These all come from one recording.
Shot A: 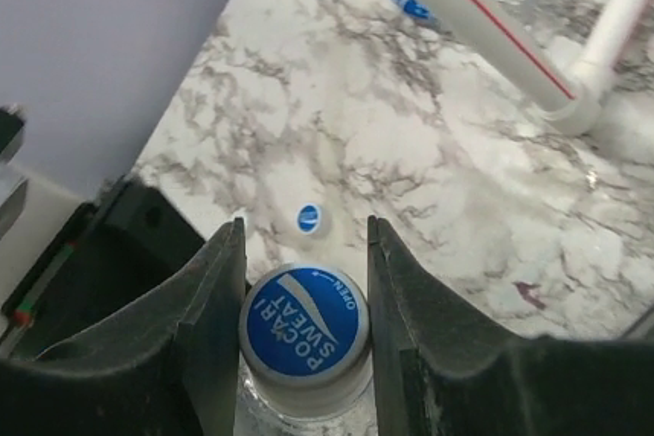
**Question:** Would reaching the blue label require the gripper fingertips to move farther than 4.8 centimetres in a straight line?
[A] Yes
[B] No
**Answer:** [B] No

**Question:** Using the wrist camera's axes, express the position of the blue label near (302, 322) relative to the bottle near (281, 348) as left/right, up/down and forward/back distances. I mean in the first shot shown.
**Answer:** 0.4 centimetres right; 0.5 centimetres up; 0.2 centimetres forward

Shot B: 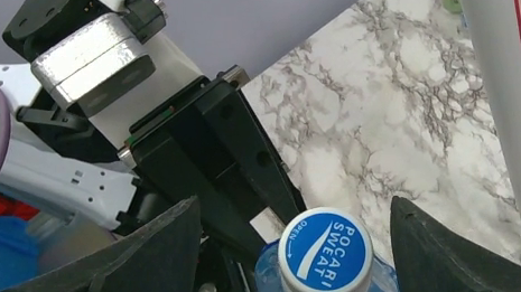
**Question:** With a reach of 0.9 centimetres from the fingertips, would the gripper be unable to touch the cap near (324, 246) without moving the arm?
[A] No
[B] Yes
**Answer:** [B] Yes

